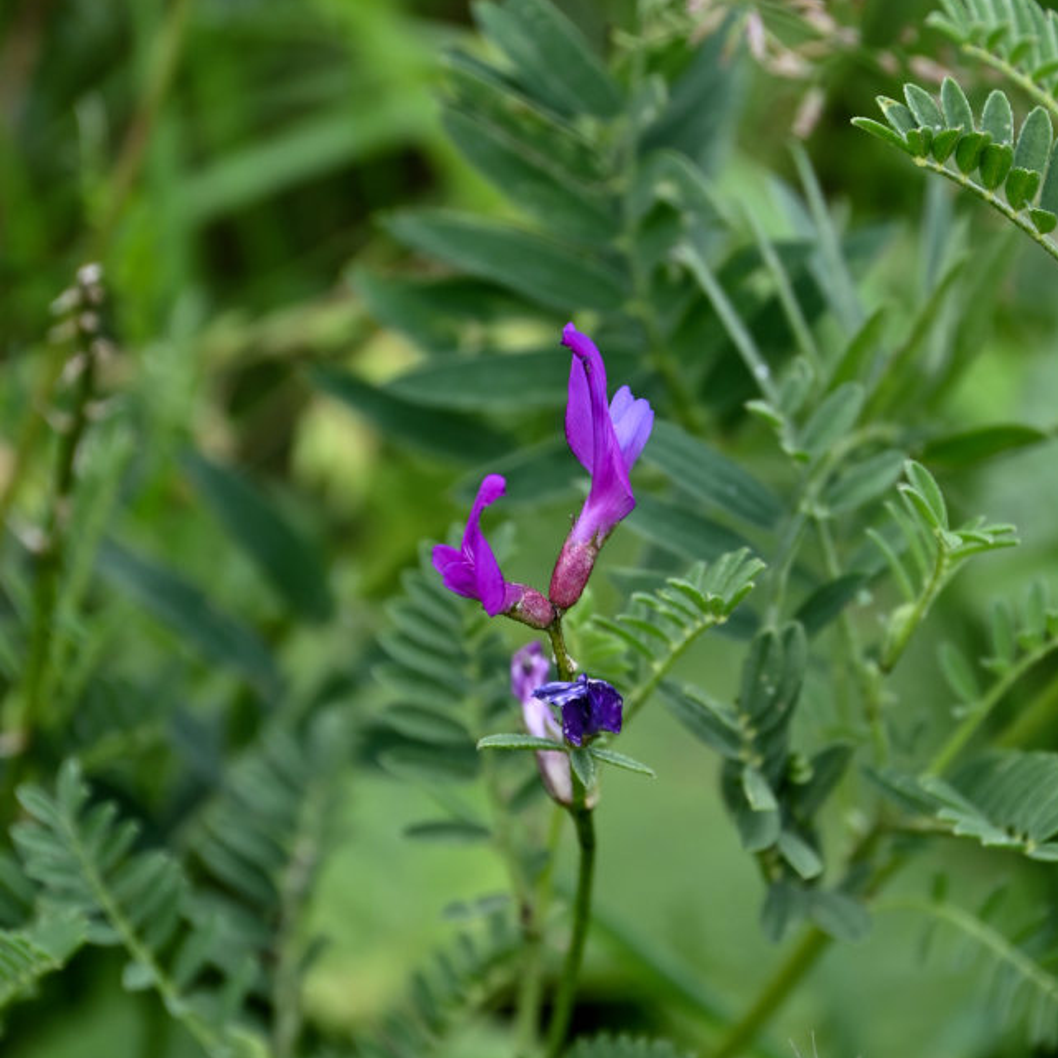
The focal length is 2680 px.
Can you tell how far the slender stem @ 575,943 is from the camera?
0.199 m.
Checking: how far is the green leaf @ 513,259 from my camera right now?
0.250 m.
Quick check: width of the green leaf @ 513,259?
0.006 m.
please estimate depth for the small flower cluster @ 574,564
0.178 m.
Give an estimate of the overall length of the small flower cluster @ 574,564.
0.030 m.
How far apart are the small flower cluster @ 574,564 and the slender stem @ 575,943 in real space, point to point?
0.034 m.
